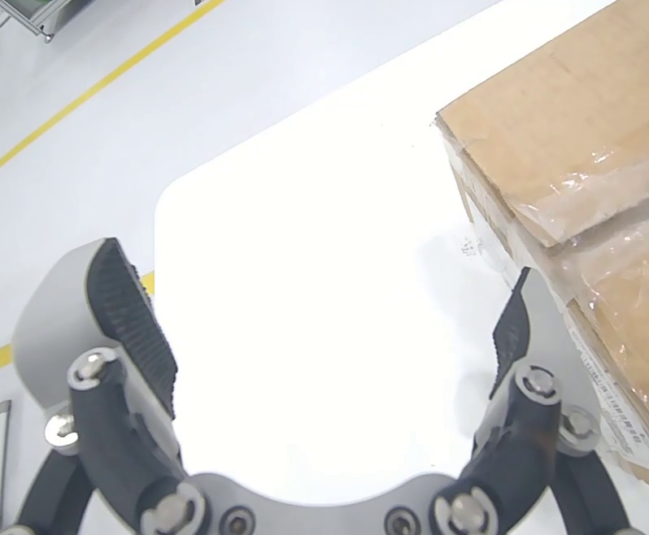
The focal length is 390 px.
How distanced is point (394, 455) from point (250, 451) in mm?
151

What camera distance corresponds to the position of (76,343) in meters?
0.084

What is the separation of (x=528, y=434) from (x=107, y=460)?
0.077m

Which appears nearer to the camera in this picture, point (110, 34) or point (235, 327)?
point (235, 327)

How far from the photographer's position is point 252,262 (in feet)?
1.580

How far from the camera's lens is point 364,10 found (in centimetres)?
143.0

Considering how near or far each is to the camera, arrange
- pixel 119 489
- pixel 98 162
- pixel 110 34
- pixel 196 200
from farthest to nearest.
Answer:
pixel 110 34 → pixel 98 162 → pixel 196 200 → pixel 119 489

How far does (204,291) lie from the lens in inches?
19.66

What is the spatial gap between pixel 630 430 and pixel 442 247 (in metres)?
0.224

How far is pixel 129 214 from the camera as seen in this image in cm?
162.3

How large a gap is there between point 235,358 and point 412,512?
40.8 cm

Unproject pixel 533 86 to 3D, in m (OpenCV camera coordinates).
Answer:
(0.122, -0.105, 0.218)

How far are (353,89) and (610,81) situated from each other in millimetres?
352

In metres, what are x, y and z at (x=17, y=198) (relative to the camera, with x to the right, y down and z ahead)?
(-1.736, -0.385, 2.109)

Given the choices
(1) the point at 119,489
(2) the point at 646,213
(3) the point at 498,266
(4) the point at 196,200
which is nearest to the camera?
(1) the point at 119,489

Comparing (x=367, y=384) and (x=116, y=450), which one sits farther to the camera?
(x=367, y=384)

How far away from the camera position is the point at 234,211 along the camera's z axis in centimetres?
52.3

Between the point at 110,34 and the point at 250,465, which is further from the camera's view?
the point at 110,34

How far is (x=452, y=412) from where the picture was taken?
0.336 metres

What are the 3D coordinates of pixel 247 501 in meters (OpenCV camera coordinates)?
(-0.012, 0.038, 0.063)

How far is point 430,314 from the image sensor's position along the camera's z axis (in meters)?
0.370

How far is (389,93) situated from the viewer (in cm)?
47.5

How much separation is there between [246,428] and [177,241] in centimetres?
28.1
